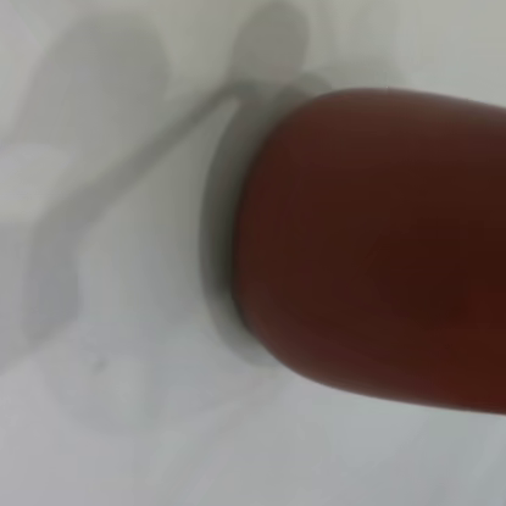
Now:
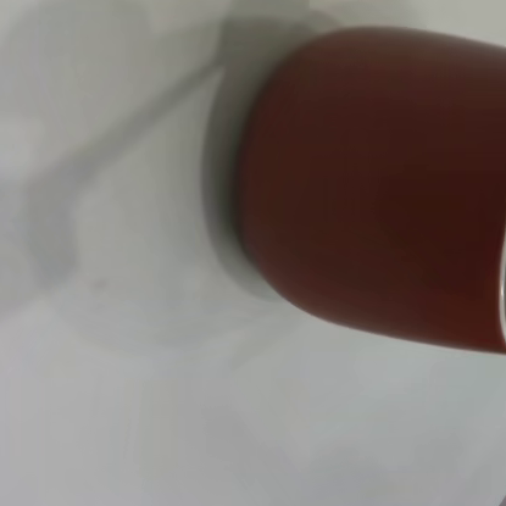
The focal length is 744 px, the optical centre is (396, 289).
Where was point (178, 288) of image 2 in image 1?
[176, 359]
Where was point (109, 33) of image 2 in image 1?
[109, 103]
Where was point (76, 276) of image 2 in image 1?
[74, 355]
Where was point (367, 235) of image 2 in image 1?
[378, 301]
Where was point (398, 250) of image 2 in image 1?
[410, 315]
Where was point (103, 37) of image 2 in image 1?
[103, 107]
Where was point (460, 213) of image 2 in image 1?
[475, 277]
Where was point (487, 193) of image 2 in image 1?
[502, 256]
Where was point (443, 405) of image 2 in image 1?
[427, 456]
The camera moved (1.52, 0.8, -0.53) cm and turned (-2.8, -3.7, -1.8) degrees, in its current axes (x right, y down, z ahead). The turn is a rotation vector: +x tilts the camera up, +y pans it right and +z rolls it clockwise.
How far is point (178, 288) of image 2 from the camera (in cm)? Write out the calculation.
Same point in image 1: (176, 359)
Lens distortion: small
With the camera's turn undone = (176, 359) rotated by (2.8, 3.7, 1.8) degrees = (226, 316)
Shift in x = 226 - 178 = 48 px
Pixels from centre = 226 - 396 = -170 px
Depth = (focal length * move right - pixels from centre * move ahead) / shift = (744 * 1.52 - (-170) * (-0.53)) / 48 = (1130.88 - 90.1) / 48 = 1040.78 / 48 = 21.7 cm
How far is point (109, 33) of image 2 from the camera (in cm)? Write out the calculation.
Same point in image 1: (109, 103)
Lens distortion: small
With the camera's turn undone = (109, 103) rotated by (2.8, 3.7, 1.8) degrees = (166, 60)
Shift in x = 166 - 109 = 57 px
Pixels from centre = 166 - 396 = -230 px
Depth = (focal length * move right - pixels from centre * move ahead) / shift = (744 * 1.52 - (-230) * (-0.53)) / 57 = (1130.88 - 121.9) / 57 = 1008.98 / 57 = 17.7 cm
